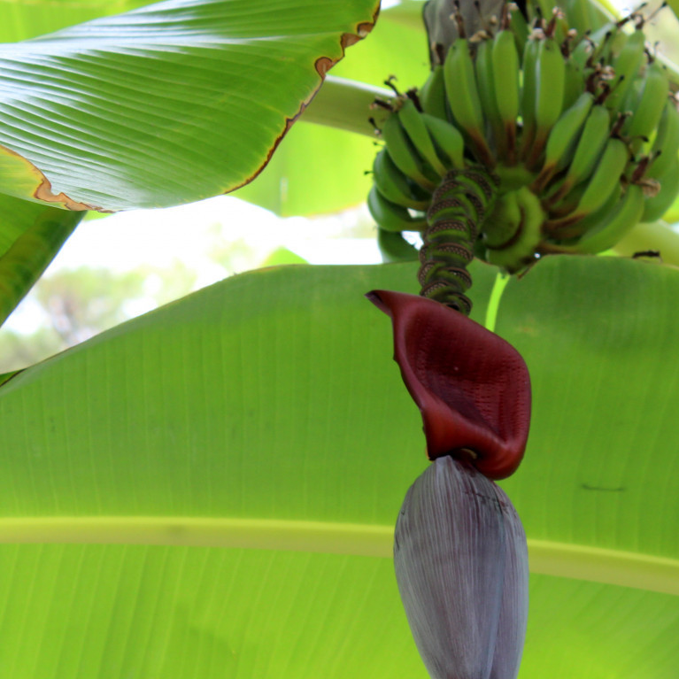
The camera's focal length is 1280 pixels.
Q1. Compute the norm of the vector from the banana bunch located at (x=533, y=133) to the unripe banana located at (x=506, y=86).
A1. 0.06 m

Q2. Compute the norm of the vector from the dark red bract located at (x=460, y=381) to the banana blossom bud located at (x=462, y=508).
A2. 0.12 m

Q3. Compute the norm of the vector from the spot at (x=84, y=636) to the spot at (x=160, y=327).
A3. 0.36 m

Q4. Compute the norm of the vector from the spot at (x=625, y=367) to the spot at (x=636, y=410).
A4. 0.05 m

